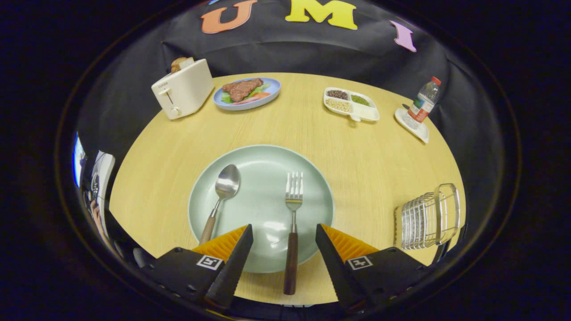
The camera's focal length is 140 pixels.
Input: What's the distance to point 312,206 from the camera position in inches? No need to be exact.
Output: 8
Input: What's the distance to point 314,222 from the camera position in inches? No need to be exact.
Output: 7
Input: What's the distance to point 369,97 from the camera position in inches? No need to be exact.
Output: 16
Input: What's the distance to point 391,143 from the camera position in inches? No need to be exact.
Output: 11
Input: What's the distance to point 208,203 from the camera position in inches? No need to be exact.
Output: 7
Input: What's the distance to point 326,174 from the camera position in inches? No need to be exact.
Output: 9
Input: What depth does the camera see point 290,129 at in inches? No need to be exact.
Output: 12
